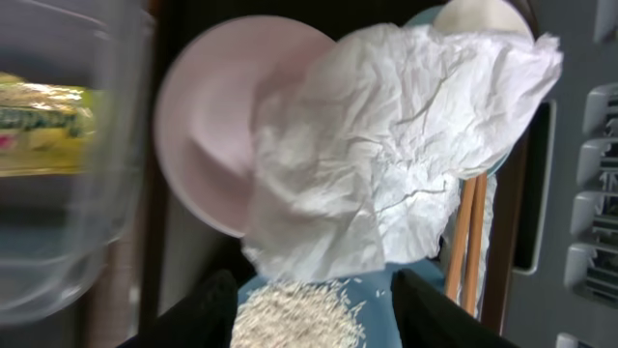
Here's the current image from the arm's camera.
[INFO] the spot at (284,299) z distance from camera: 22 cm.
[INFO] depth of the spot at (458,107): 15 cm.
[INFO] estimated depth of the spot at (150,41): 18 cm.
